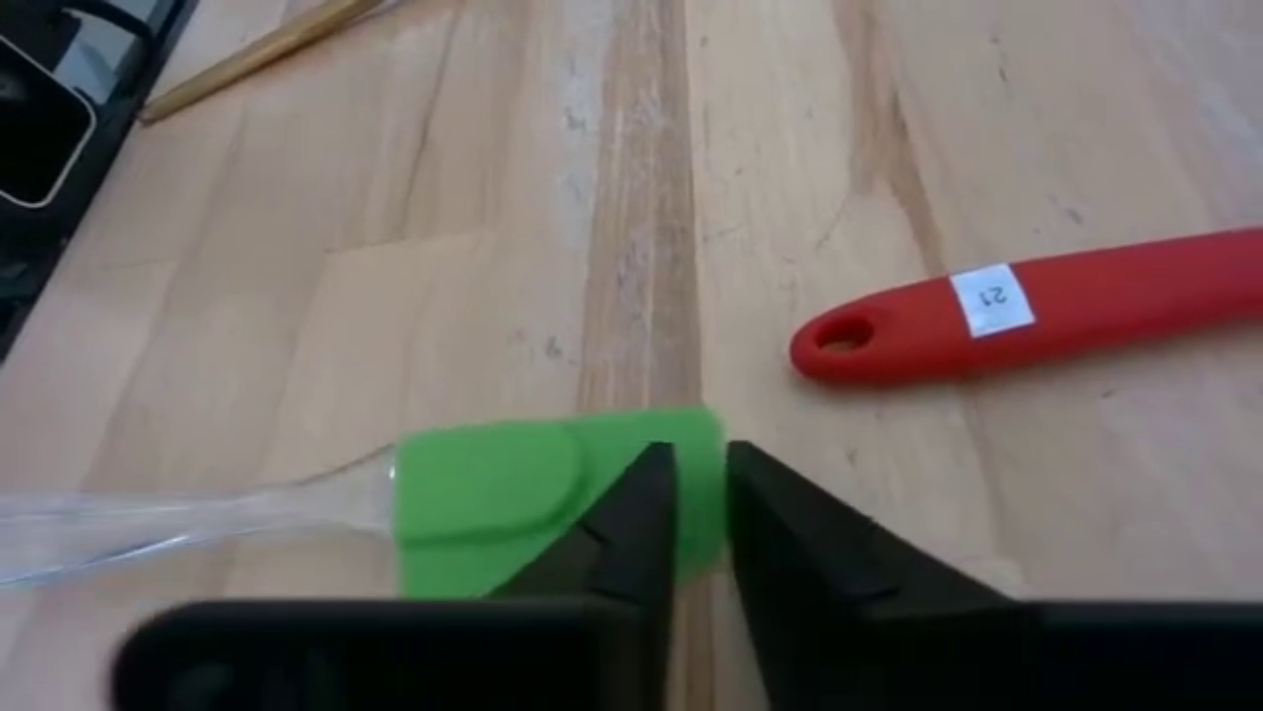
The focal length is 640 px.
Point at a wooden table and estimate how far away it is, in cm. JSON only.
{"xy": [494, 178], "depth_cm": 14.8}
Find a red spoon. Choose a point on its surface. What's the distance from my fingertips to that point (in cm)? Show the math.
Where the fingertips would meet: pixel (696, 469), depth: about 10.9 cm
Red spoon: pixel (1044, 307), depth: about 9.8 cm
Forward = object depth - fingertip depth = 9.8 - 10.9 = -1.1 cm
Right of the fingertips: about 5.2 cm
Down from the fingertips: about -2.7 cm
Distance = sqrt(forward^2 + right^2 + down^2) = sqrt((-1.1)^2 + 5.2^2 + (-2.7)^2) = 6.0 cm
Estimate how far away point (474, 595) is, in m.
0.092
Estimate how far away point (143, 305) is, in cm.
15.7
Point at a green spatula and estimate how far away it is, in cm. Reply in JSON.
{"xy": [533, 518], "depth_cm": 9.5}
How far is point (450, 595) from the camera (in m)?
0.093
